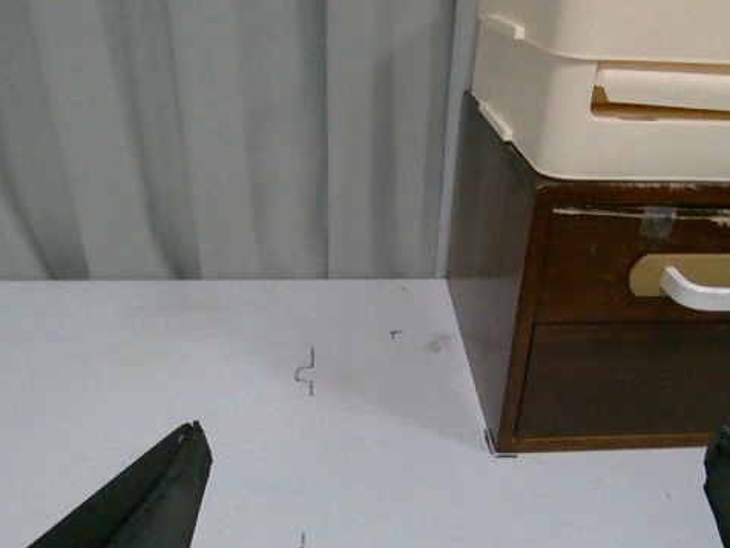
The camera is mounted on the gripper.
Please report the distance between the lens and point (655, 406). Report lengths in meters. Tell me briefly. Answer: Its depth is about 0.431m.
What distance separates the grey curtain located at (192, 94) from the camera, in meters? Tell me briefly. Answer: Around 0.592m.
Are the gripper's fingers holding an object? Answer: No, there is nothing between the fingers.
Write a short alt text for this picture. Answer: A robot gripper's view of a white surface beside a piece of dark wooden furniture, with a curtain behind.
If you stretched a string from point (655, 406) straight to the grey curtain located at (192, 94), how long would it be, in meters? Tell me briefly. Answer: Estimated: 0.485m.
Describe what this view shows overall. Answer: A white surface with a few dark pen marks stretches out in front of a pale grey curtain. On the right is a dark brown wooden cabinet with a cream-coloured plastic container on top. Dark gripper fingers poke in at the lower left and right edges.
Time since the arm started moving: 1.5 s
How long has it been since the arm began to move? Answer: It has been 1.5 s since the arm started moving.
